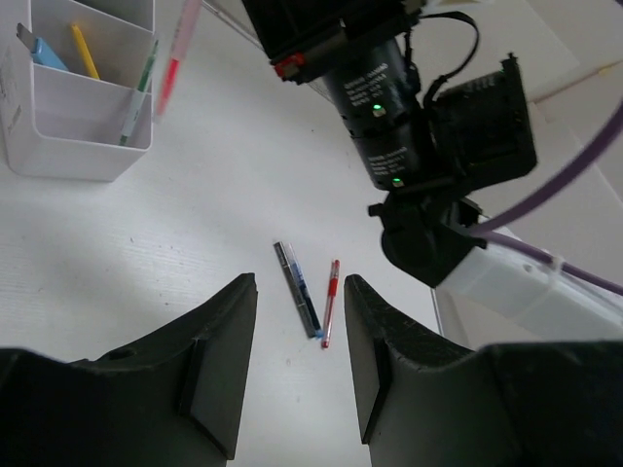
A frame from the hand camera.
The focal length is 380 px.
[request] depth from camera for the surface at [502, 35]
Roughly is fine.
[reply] 716 millimeters
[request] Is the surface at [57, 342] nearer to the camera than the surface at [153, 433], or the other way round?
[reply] The surface at [153, 433]
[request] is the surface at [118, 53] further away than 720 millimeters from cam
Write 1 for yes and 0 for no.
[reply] 0
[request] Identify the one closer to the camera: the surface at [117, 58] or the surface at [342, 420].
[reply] The surface at [117, 58]
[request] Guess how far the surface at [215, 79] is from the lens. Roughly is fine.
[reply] 559 millimeters
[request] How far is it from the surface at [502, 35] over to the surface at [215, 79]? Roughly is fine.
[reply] 549 millimeters
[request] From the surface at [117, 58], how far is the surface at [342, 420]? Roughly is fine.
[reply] 502 millimeters
